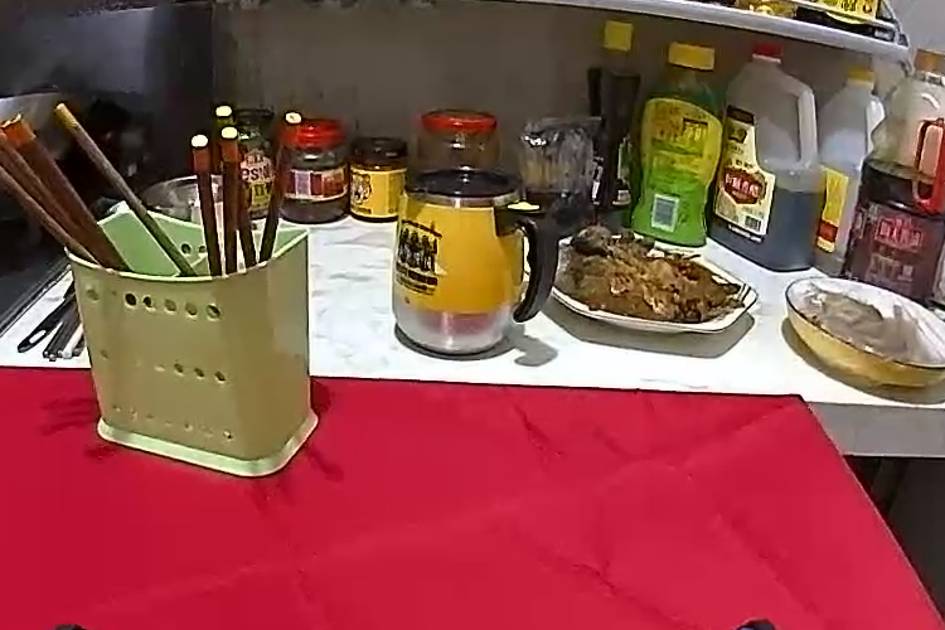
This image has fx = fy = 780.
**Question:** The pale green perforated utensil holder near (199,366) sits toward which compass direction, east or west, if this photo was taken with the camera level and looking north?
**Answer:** West.

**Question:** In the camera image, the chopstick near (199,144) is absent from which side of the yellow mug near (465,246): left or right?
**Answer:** Right.

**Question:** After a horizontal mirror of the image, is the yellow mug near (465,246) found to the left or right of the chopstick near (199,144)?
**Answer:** Left.

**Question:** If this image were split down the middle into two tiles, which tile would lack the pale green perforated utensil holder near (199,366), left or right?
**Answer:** Right.

